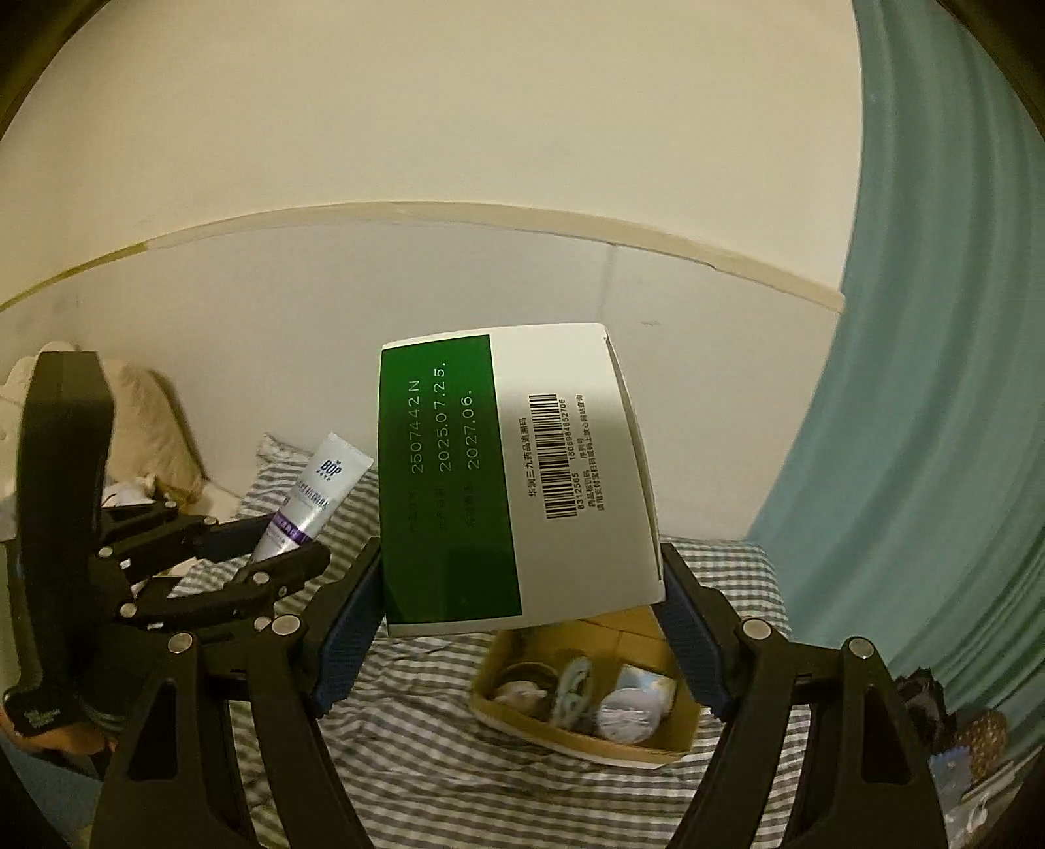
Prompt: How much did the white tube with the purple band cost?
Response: Can't tell from the photo.

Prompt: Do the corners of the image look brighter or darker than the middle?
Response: The corners look darker, with black curved edges around the view.

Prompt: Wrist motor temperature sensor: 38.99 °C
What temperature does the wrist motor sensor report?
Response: 38.99 °C

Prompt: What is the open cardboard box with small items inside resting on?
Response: It is resting on the checked bedding.

Prompt: Planning a pinch grasp on the green medicine box at (509, 477): how wide is it? Tell me briefly.
Response: That'd be about 7.2 cm.

